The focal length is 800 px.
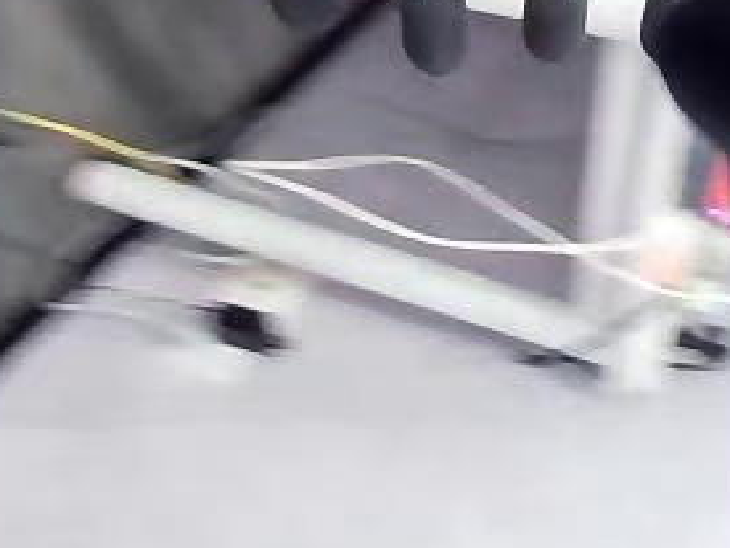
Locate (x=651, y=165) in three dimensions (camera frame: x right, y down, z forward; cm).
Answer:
(24.4, -9.0, 65.2)

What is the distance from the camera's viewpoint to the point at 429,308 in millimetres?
915

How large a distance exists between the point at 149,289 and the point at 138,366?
0.100 m

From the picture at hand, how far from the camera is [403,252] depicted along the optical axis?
87.9 cm

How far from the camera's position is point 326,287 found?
955mm

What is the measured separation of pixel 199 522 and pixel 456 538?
0.231 metres

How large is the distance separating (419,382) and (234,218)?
0.273m

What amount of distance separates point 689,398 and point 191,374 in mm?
516

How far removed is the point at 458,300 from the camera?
853 mm

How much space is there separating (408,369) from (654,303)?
270 millimetres

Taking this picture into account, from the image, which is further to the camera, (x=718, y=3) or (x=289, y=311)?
(x=289, y=311)

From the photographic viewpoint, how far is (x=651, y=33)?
0.113 metres

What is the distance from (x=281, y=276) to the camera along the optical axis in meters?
0.957

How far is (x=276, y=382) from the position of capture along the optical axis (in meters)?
0.887

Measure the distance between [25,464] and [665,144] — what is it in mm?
666

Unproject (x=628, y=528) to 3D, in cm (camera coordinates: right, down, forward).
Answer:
(24.0, 23.3, 73.3)

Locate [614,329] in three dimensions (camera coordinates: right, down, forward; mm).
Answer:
(255, 61, 804)

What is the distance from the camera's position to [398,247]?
0.900 metres

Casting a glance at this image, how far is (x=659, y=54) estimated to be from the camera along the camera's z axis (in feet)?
0.329
